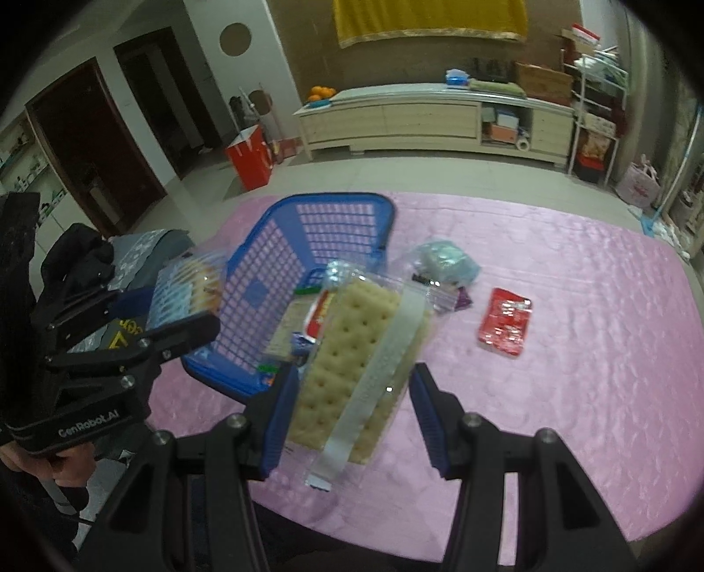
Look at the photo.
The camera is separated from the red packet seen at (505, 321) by 11.9 inches.
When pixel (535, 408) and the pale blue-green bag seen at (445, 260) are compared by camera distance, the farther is the pale blue-green bag seen at (445, 260).
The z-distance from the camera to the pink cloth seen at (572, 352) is 10.1 inches.
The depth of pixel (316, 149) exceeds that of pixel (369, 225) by 49.2 inches.
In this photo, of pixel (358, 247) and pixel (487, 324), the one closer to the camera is pixel (487, 324).
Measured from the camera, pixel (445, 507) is 8.0 inches away.
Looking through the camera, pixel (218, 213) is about 61.6 inches away.
